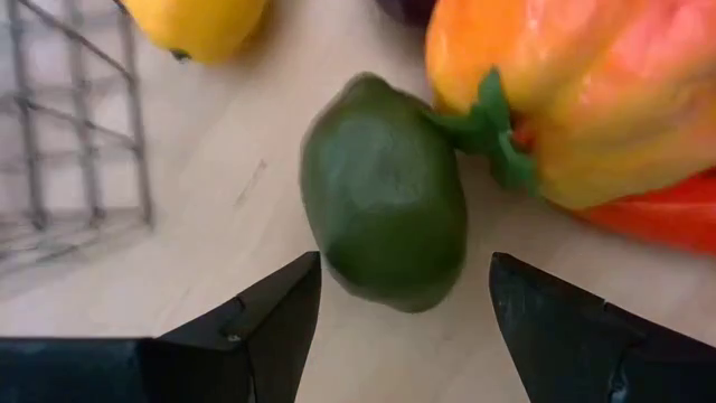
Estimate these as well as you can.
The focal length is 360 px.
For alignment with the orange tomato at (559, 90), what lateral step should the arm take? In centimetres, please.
3.4 right
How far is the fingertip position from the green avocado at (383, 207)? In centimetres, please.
2.4
